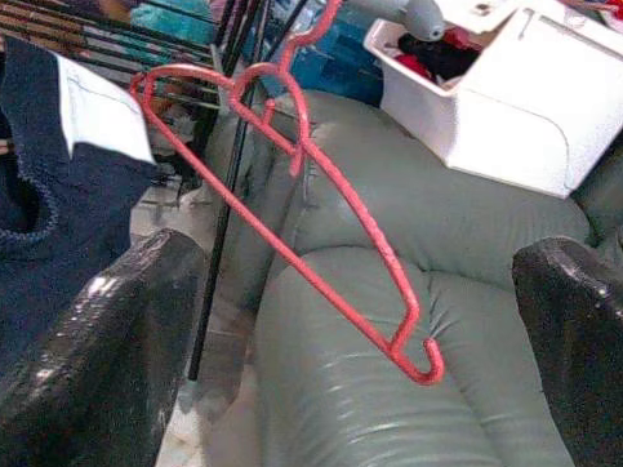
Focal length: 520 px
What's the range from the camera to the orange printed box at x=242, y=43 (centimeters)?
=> I don't see an orange printed box.
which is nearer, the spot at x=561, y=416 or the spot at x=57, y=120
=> The closer one is the spot at x=561, y=416.
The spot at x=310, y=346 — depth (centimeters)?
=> Looks like 68.8 cm.
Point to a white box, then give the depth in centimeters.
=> x=524, y=84, 82.1 cm
